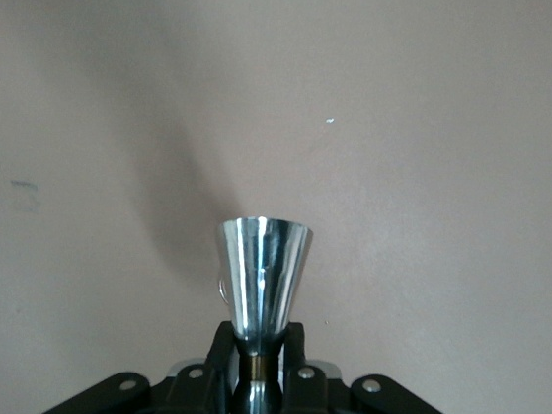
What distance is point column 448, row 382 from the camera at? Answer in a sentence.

Seen from the camera, point column 448, row 382 lies at a depth of 15.2 in.

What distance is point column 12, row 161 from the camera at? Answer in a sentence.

Seen from the camera, point column 12, row 161 lies at a depth of 11.8 in.

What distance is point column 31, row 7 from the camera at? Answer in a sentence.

Seen from the camera, point column 31, row 7 lies at a depth of 10.5 in.

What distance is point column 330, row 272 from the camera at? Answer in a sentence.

Seen from the camera, point column 330, row 272 lies at a depth of 13.4 in.

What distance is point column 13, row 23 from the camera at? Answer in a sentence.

Seen from the camera, point column 13, row 23 lies at a depth of 10.6 in.

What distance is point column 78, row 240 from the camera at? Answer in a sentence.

Seen from the camera, point column 78, row 240 lies at a depth of 12.7 in.

